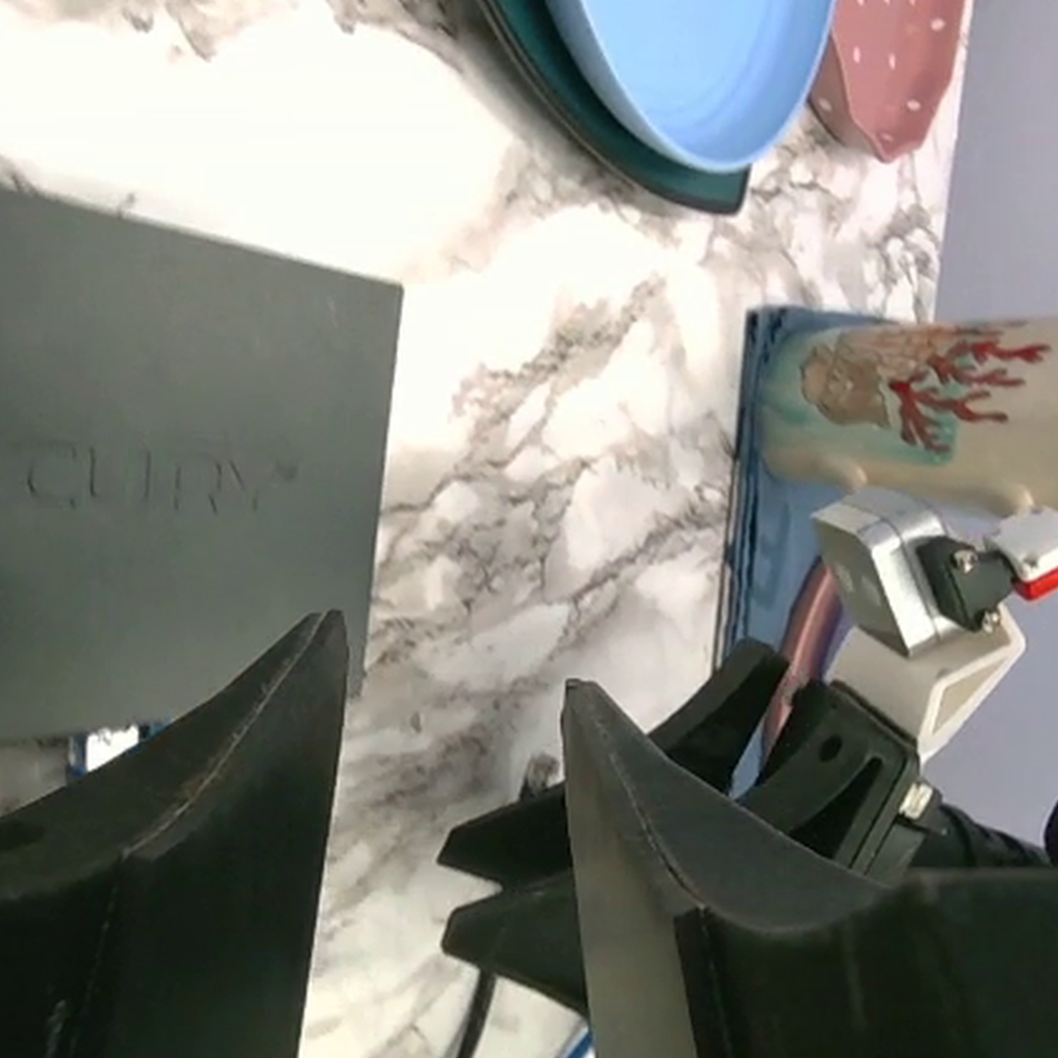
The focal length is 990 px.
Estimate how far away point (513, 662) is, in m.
0.35
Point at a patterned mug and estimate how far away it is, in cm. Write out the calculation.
Pixel: (986, 415)
Edges: (939, 326), (946, 504)
Size in the image = √((946 - 939)² + (504 - 326)²) = 178 px
Actual size ≈ 7.7 cm
Depth = focal length × actual size / size in the image = 990 × 7.7 / 178 = 42.8 cm
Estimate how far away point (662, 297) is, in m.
0.39
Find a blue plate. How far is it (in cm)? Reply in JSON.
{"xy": [702, 51], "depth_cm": 35.6}
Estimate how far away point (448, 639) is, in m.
0.32
